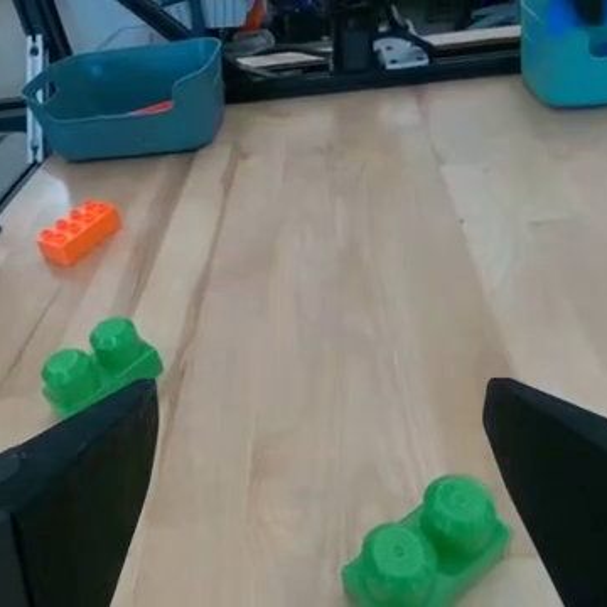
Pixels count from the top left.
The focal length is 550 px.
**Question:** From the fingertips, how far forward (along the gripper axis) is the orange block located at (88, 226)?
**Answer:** about 33.1 centimetres

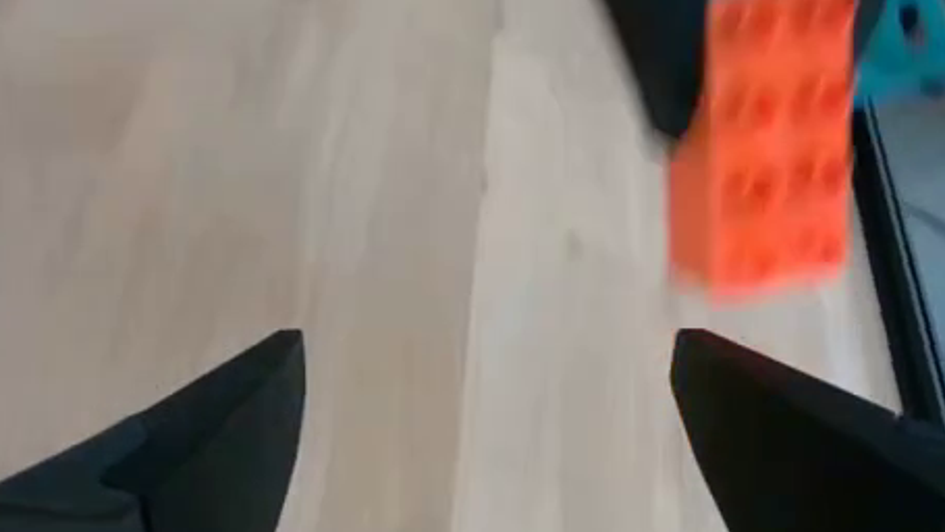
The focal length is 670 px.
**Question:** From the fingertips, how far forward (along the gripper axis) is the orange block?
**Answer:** about 3.4 centimetres

